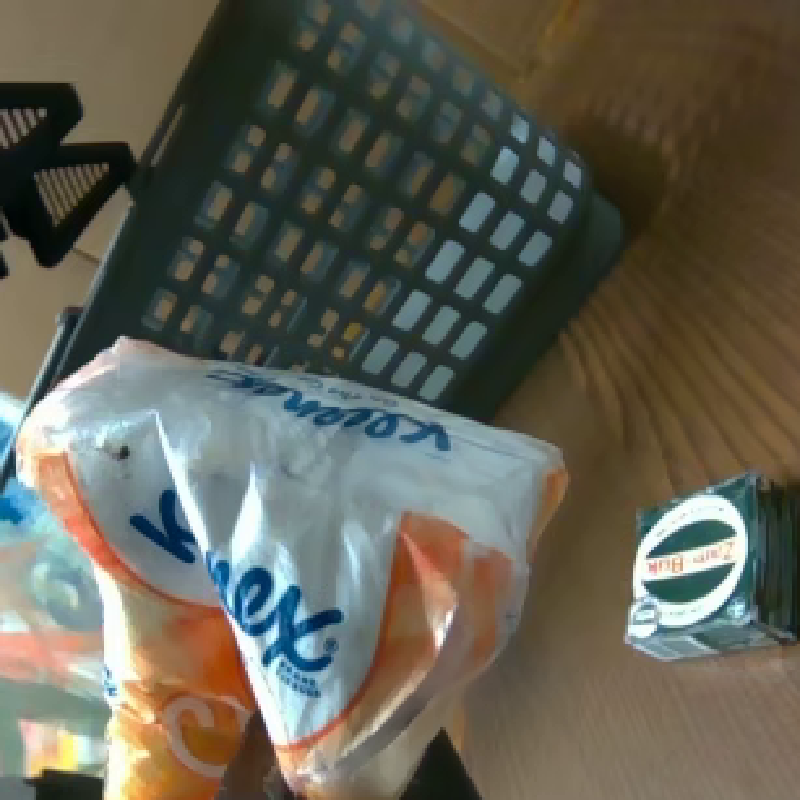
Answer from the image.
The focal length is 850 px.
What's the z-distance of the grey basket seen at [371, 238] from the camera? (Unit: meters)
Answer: 0.500 meters.
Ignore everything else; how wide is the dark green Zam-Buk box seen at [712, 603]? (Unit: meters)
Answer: 0.061 meters.
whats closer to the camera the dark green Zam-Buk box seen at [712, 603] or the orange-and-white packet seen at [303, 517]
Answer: The orange-and-white packet.
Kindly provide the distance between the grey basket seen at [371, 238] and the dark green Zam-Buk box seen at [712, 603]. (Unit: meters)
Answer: 0.287 meters.
